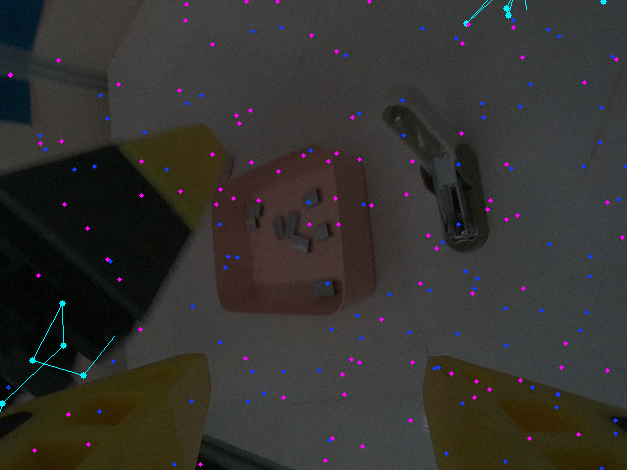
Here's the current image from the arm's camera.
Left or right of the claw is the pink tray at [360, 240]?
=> My answer: right.
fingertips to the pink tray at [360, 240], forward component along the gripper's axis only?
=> Around 7.4 inches to go.
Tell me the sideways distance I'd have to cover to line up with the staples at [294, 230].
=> 0.8 inches to the left.
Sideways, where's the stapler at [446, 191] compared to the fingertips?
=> 3.1 inches to the right or so.
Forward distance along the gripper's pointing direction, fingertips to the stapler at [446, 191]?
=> The stapler at [446, 191]: 6.1 inches.
